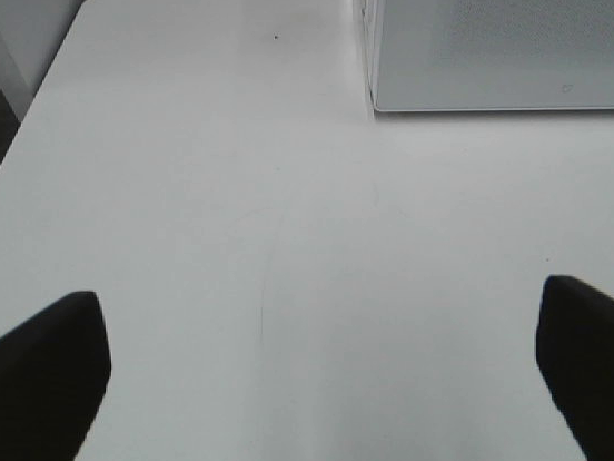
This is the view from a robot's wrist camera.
From this vantage point, how far off is the spot at pixel (335, 199) (meters)? Round it.
The camera is separated from the spot at pixel (335, 199) by 0.48 metres.
Tell me the distance between the camera and the spot at pixel (253, 45). Report lengths in meters. Round it.
The camera is separated from the spot at pixel (253, 45) by 0.62 metres.
how much further is the spot at pixel (25, 226) than the spot at pixel (33, 401) from the cam
Report lengths in meters. Round it.
The camera's distance to the spot at pixel (25, 226) is greater than its distance to the spot at pixel (33, 401) by 0.37 metres.
From where the camera stands, is the spot at pixel (66, 331) or the spot at pixel (387, 268) closer?
Between the spot at pixel (66, 331) and the spot at pixel (387, 268), the one that comes first in depth is the spot at pixel (66, 331).
What's the distance to the spot at pixel (165, 57) from the camera position (meters)? Round it.
Relative to the camera, the spot at pixel (165, 57) sits at a depth of 0.61 metres.
